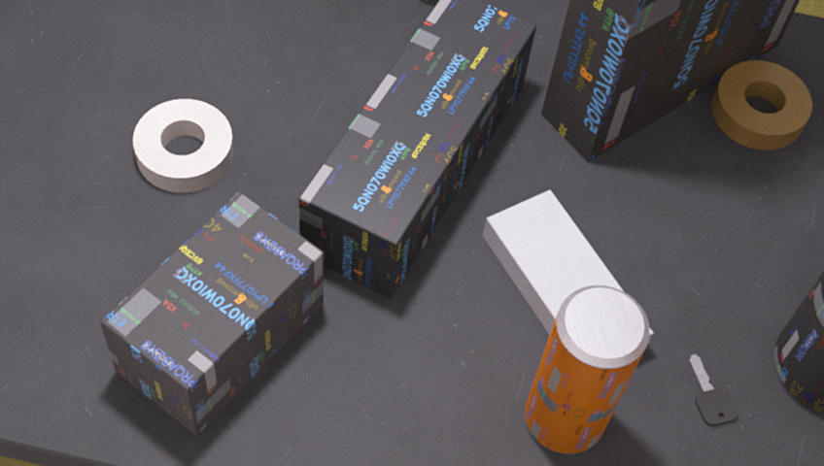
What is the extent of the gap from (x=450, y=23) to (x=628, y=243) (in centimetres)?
20.3

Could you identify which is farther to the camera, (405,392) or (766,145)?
(766,145)

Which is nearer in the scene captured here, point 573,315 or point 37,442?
point 573,315

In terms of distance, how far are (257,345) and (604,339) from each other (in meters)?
0.225

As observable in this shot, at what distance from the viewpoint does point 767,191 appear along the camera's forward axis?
3.018ft

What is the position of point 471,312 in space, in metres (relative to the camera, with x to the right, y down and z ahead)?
(0.041, 0.054, 0.849)

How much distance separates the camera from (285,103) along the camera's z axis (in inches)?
36.77

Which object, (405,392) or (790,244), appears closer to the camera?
(405,392)

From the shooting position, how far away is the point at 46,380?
80.2cm

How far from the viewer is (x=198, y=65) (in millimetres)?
948

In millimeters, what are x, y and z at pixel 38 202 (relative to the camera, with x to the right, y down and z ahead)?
(-263, -22, 873)

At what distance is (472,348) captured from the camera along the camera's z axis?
835 mm

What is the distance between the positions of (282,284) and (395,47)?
0.276 meters

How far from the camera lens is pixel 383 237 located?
79.1 cm

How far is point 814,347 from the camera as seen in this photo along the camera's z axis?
0.780m

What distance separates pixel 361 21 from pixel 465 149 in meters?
0.182

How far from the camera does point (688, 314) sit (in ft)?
2.821
